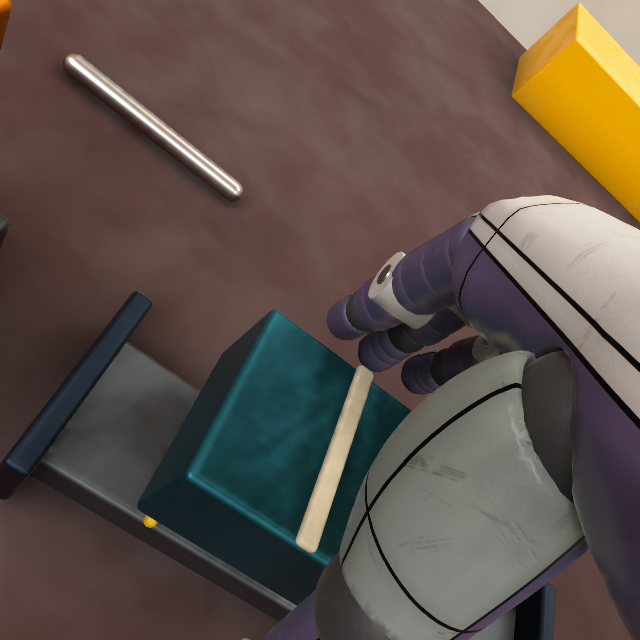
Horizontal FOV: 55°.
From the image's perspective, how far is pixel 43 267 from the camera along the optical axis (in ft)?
0.729

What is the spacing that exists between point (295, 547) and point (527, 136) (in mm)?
477

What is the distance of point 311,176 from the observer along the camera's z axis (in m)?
0.336

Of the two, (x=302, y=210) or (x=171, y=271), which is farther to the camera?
(x=302, y=210)

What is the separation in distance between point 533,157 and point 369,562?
0.496 metres

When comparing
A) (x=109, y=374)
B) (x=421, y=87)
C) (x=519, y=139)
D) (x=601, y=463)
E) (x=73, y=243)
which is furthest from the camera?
(x=519, y=139)

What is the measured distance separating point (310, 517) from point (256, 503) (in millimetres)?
14

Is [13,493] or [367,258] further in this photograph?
[367,258]

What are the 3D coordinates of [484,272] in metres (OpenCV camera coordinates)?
(0.029, -0.008, 0.109)

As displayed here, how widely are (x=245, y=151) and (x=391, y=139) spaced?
0.126 m

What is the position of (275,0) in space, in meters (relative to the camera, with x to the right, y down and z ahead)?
(-0.029, -0.206, 0.395)

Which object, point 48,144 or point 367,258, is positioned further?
point 367,258

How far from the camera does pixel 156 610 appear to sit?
7.59 inches

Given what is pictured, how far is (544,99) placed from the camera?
545mm

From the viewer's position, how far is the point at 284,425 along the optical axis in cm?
16.6

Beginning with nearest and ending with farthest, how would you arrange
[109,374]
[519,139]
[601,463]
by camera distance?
[601,463]
[109,374]
[519,139]

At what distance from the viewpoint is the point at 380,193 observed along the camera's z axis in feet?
1.203

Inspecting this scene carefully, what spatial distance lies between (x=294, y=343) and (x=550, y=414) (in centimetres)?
10.9

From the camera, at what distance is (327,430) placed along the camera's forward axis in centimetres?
17.3

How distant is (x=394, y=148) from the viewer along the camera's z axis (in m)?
0.399

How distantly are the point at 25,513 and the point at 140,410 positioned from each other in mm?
44

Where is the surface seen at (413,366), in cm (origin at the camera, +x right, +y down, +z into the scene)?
(3.2, 1.6, 21.1)

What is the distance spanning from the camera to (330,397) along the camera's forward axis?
7.06 inches
